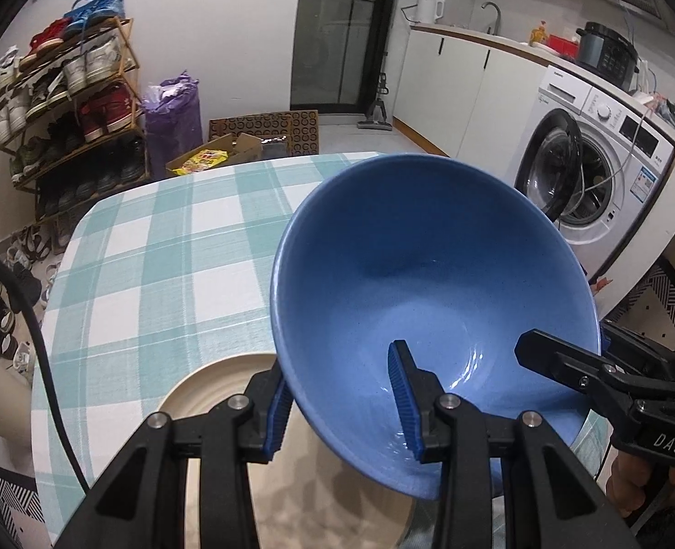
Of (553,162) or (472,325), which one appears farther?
(553,162)

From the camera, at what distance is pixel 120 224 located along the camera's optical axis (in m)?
0.354

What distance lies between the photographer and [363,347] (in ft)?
0.514

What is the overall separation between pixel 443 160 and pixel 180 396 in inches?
9.48

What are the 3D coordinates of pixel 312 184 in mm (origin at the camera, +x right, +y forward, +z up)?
(-42, 456, 151)

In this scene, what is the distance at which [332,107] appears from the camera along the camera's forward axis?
1.766 meters

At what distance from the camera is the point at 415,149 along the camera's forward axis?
1715mm

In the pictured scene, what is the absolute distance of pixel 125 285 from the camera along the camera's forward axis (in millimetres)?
282

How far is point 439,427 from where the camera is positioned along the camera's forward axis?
6.9cm

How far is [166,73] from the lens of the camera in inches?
29.42

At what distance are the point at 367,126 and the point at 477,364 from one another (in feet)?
6.671

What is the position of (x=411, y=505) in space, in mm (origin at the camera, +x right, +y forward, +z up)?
(51, 145, -165)

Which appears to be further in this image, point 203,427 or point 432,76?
point 432,76

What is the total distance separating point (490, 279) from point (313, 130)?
3.975 ft

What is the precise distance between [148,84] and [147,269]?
1.019m

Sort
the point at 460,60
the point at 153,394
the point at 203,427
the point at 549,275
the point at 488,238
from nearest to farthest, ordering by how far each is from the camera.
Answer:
the point at 203,427 → the point at 549,275 → the point at 488,238 → the point at 153,394 → the point at 460,60

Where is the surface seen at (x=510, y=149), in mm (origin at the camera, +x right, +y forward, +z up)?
(824, 1068, 603)

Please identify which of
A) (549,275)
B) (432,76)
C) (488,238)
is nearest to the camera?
(549,275)

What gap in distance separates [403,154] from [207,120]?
3.928 feet

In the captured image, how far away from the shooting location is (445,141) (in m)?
1.498

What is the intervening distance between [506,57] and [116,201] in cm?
158.6

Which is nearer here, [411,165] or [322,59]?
[411,165]

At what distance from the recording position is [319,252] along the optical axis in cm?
13.2
